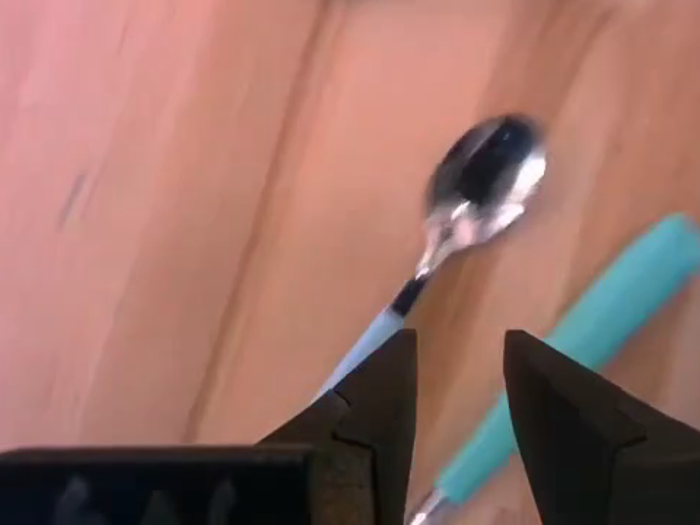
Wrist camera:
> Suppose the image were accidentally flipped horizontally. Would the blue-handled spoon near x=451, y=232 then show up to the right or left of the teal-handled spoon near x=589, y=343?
Right
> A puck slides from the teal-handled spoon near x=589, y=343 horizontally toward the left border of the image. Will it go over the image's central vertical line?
Yes
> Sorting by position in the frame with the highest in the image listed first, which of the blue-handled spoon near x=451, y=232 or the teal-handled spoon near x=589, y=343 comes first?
The blue-handled spoon
